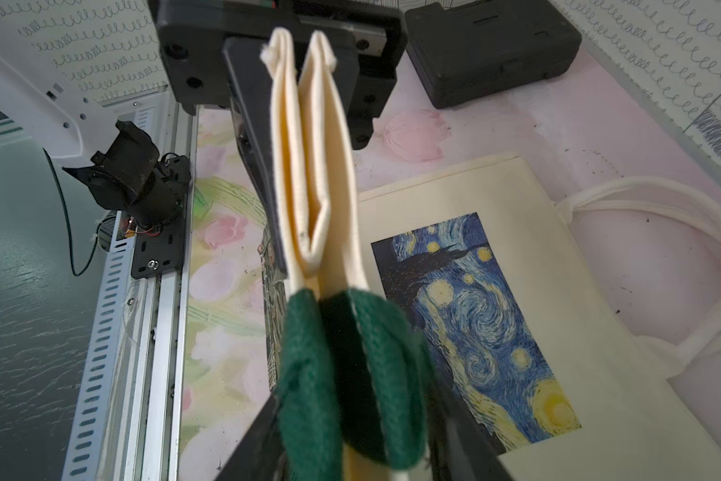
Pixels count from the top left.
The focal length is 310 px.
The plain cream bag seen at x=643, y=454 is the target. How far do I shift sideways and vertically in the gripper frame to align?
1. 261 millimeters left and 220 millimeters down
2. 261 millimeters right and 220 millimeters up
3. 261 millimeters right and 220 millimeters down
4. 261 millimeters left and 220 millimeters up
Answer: 3.
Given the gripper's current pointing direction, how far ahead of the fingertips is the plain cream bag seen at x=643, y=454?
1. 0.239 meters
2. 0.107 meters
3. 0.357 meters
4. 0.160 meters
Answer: 2.
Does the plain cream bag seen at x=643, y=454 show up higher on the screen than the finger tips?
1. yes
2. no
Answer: 2.
